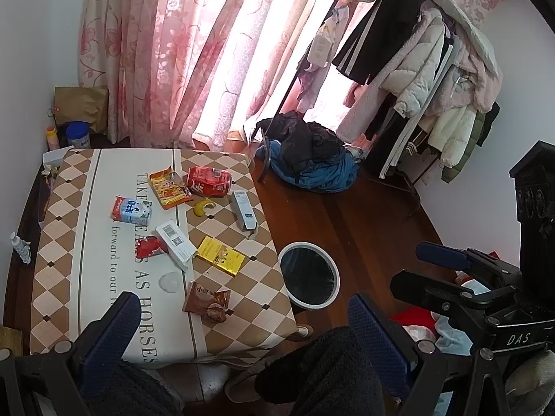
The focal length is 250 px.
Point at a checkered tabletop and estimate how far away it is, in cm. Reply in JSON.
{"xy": [70, 229], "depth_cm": 48.3}
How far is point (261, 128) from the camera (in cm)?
146.0
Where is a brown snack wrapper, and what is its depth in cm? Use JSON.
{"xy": [206, 302], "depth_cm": 48.0}
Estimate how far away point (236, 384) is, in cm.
75.2
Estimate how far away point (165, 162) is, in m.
0.685
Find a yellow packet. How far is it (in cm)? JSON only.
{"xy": [221, 255], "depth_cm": 55.8}
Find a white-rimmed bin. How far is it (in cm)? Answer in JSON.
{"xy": [308, 279], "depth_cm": 95.9}
